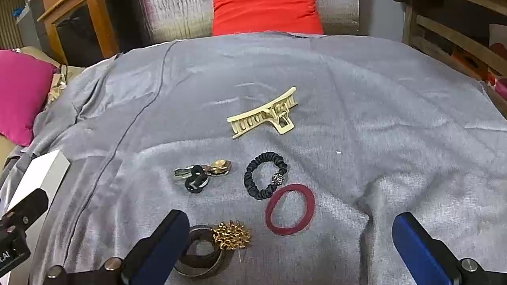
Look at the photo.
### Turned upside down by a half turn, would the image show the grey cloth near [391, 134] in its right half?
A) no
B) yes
A

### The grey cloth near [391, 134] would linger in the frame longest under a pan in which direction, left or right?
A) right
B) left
A

